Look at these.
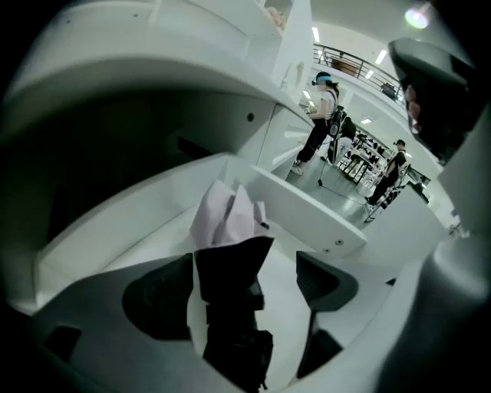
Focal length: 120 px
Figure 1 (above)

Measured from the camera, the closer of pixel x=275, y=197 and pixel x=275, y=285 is pixel x=275, y=285.
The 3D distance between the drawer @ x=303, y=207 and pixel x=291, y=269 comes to 10cm.
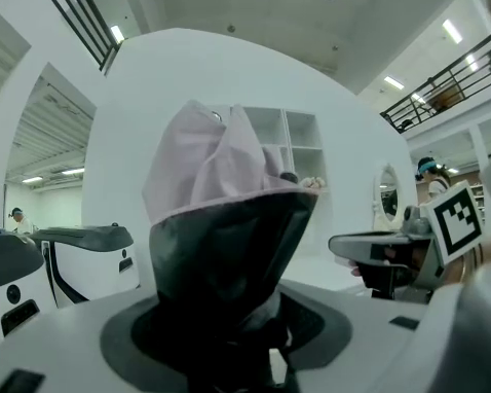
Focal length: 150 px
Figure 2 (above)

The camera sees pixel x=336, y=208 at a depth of 130cm.
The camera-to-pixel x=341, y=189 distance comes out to 132cm.
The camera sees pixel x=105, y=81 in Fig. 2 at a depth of 116cm.
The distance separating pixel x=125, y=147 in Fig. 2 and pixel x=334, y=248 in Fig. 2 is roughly 157cm.
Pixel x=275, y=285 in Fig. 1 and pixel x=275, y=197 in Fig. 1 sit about 14cm from each other.
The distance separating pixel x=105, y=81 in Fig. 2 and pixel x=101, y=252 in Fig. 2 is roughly 201cm.
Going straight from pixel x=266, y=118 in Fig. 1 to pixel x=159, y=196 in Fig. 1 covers 19cm.
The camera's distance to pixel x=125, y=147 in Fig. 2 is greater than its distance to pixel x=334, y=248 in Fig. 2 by 91cm.
